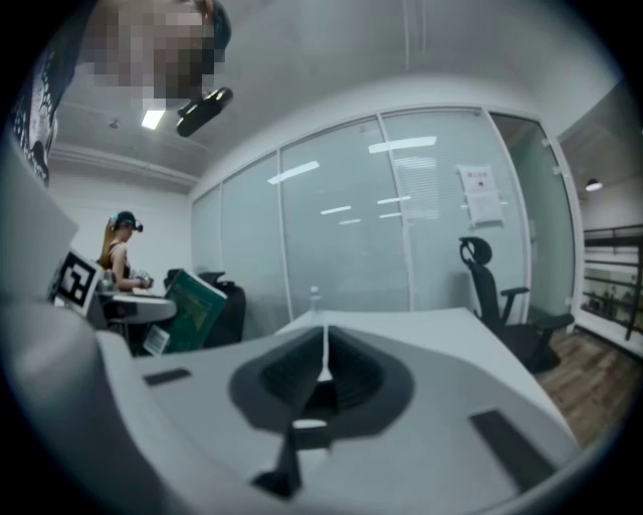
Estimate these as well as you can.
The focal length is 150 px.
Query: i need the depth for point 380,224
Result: 1.12 meters or so.
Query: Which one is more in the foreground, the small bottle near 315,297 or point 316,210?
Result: Going with the small bottle near 315,297.
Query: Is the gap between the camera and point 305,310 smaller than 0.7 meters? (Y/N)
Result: N
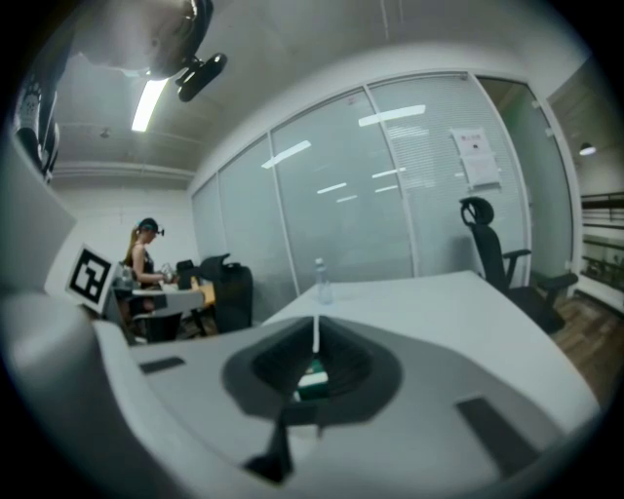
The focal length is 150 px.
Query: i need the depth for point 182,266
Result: 2.18 meters or so.
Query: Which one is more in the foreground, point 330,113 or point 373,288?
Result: Going with point 373,288.
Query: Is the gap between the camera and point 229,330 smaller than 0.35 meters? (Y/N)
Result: N
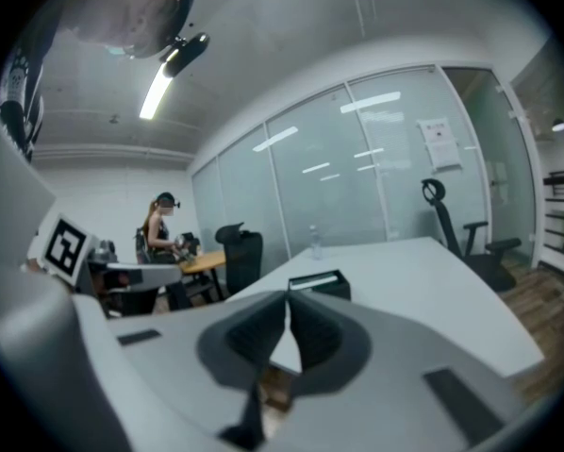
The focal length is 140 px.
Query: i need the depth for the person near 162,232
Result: 1.27 meters or so.
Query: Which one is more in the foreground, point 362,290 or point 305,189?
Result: Going with point 362,290.
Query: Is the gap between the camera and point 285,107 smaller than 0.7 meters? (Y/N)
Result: N
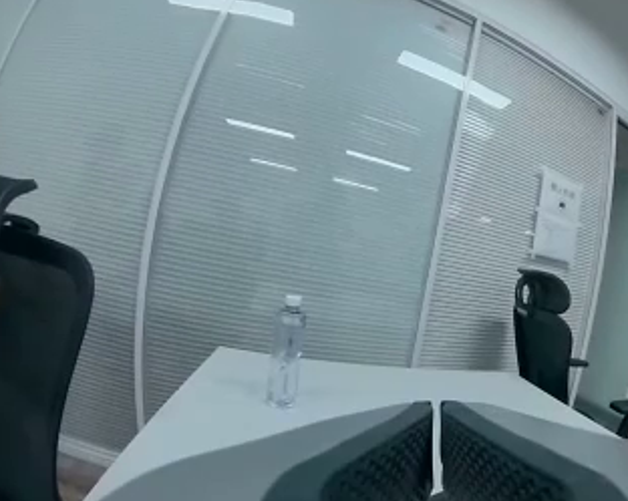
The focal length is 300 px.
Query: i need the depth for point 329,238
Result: 1.19 meters or so.
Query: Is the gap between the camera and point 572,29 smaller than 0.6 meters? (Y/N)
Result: N
